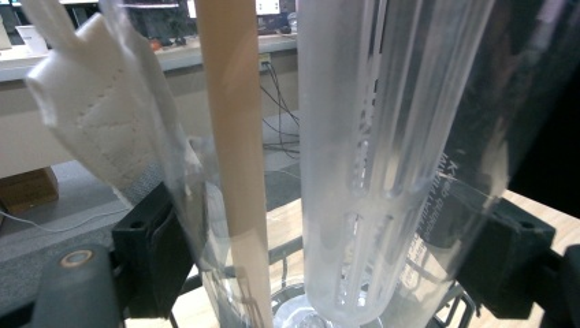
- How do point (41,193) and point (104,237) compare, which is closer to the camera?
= point (104,237)
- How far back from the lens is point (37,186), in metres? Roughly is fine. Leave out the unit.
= 1.5
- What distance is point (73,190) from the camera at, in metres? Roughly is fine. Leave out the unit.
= 1.6
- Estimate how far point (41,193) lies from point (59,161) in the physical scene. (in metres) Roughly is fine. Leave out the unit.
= 0.5
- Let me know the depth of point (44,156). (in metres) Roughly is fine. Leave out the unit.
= 1.2
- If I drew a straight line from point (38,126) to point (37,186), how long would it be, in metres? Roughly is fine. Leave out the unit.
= 0.6
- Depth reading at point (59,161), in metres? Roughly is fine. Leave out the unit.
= 1.2
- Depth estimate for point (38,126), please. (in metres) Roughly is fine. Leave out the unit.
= 1.1
